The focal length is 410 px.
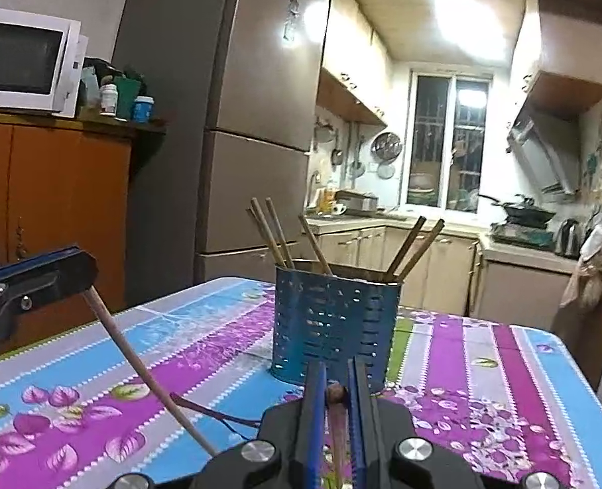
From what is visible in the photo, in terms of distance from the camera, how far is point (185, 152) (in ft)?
3.72

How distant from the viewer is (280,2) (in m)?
1.20

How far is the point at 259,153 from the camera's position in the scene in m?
1.26

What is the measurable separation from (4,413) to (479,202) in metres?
3.77

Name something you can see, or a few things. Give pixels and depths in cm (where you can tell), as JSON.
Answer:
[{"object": "table", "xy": [501, 366], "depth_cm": 54.8}, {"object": "microwave", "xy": [7, 61]}, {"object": "blue perforated utensil holder", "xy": [335, 330], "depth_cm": 44.9}, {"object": "fridge", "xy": [229, 101], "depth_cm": 109.9}]

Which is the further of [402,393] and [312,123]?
[312,123]

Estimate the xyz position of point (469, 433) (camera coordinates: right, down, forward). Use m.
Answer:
(0.175, 0.199, 0.369)

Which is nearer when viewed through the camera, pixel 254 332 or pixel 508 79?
pixel 254 332

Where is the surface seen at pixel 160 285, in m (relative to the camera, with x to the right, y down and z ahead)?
(-0.438, 0.122, 1.208)

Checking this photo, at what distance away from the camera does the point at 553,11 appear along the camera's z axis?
1.43 m

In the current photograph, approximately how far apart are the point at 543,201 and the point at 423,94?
1622 mm

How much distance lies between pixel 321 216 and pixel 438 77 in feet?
6.53

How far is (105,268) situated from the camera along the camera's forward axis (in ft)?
3.56

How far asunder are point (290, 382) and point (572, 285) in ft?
4.79

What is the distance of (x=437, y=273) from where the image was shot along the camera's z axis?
3.15 meters

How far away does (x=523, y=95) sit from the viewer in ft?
6.57

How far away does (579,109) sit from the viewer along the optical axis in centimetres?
183.4

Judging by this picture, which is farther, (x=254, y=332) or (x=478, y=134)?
(x=478, y=134)
